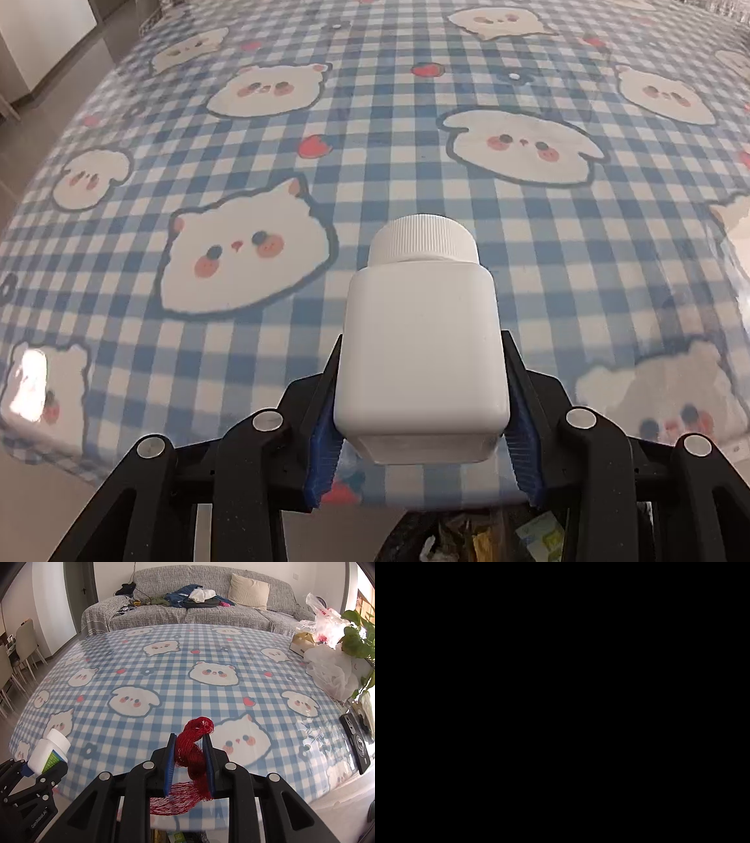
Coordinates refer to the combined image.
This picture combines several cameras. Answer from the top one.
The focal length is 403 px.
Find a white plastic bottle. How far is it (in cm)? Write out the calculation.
Pixel: (419, 344)
Edges: (341, 340), (501, 339)
Span in the image = sqrt((501 - 341)**2 + (340 - 339)**2) = 160 px
Real span ~ 3.9 cm
Depth = focal length * real span / span in the image = 403 * 3.9 / 160 = 9.8 cm
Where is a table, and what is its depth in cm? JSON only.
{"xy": [361, 96], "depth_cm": 27.4}
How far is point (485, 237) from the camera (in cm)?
20.3
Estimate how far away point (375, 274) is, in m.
0.11
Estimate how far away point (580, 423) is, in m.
0.07
